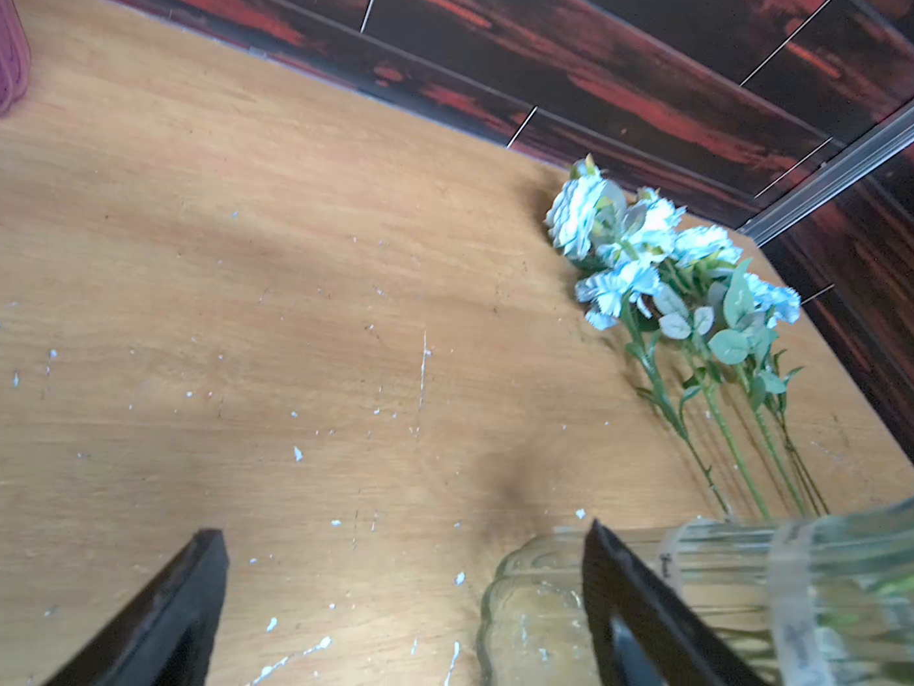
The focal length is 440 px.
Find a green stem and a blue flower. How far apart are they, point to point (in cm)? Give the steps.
Green stem: pixel (711, 388), depth ≈ 41.2 cm
Blue flower: pixel (615, 287), depth ≈ 38.1 cm
Offset in the image plane ≈ 13.7 cm
Depth offset = 41.2 - 38.1 = 3.1 cm
Straight-line distance = sqrt(offset in the image plane^2 + depth offset^2) = sqrt(13.7^2 + 3.1^2) = 14.0 cm
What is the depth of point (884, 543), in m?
0.112
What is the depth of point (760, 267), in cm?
68.1
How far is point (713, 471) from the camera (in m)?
0.369
